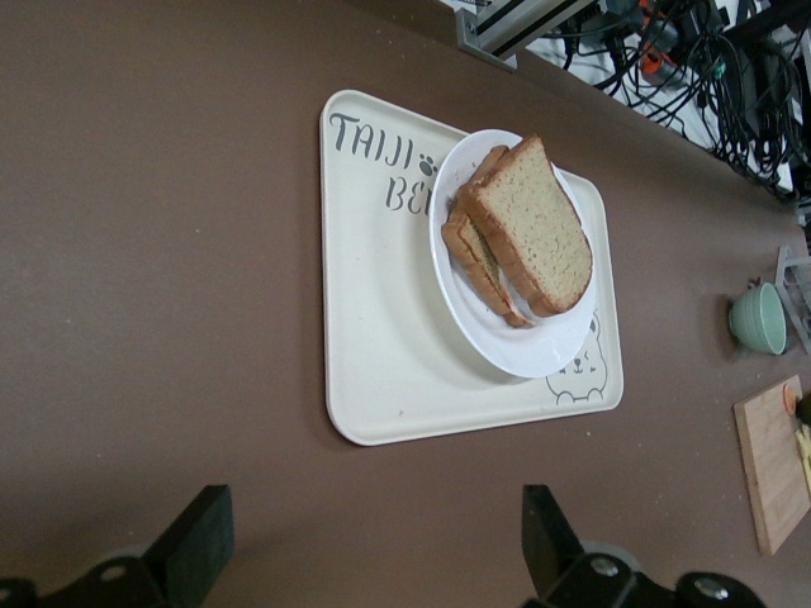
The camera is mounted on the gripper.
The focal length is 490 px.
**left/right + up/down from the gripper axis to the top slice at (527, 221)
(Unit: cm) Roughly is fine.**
Right by 11 centimetres and up by 11 centimetres

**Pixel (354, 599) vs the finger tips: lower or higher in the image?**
Lower

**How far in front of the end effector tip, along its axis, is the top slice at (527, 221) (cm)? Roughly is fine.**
Approximately 25 centimetres

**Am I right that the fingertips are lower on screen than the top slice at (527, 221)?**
Yes

